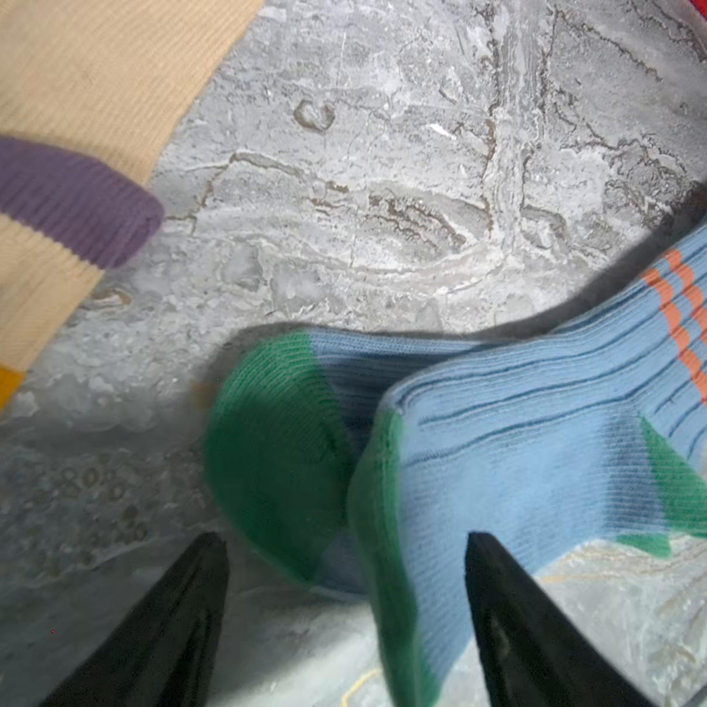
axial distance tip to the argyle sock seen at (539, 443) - 4.6 centimeters
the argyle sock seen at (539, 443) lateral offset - 6.7 centimeters to the right
